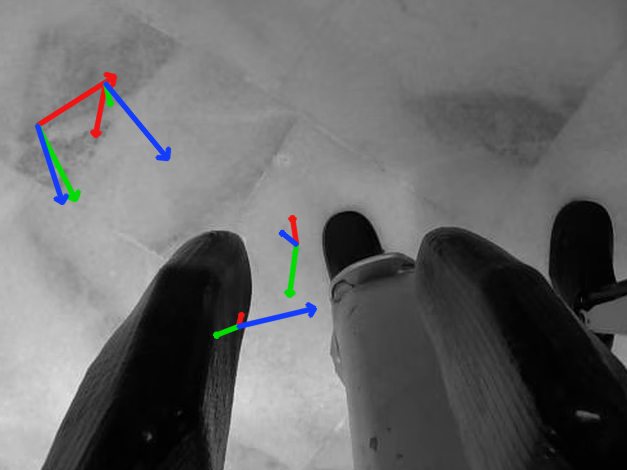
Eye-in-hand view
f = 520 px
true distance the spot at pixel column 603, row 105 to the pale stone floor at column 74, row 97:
65.8 centimeters
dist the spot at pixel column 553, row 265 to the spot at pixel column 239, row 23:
48.8 centimeters
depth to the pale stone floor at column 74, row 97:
65.5 centimeters
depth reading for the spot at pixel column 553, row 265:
65.6 centimeters
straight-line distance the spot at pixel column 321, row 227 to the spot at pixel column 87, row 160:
31.0 centimeters
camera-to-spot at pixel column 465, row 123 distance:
65.2 centimeters
